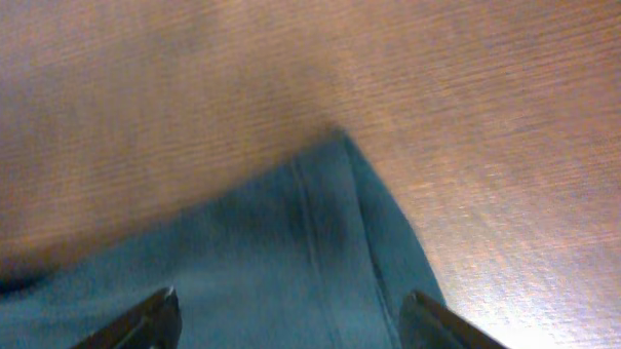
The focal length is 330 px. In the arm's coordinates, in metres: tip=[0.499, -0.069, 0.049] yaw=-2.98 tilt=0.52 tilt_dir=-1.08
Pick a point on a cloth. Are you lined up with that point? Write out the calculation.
Cloth: pixel (290, 261)
Going straight down, the gripper lands at: (312, 269)
Gap right in the picture ≈ -0.009 m
Gap up in the picture ≈ 0.005 m
Picture right, in the arm's axes = (cos(yaw), sin(yaw)) = (cos(-2.98), sin(-2.98)) = (-0.987, -0.161)
Picture up, in the arm's axes = (-sin(yaw), cos(yaw)) = (0.161, -0.987)
Move = gap right * picture right + gap up * picture up = -0.009 * (-0.987, -0.161) + 0.005 * (0.161, -0.987) = (0.010, -0.003) m
Target = tip + move = (0.499, -0.069) + (0.010, -0.003) = (0.509, -0.072) m
Distance to move = sqrt(0.010^2 + (-0.003)^2) = 0.010 m
Lined up (within 0.02 m)? 0.010 < 0.02, so yes
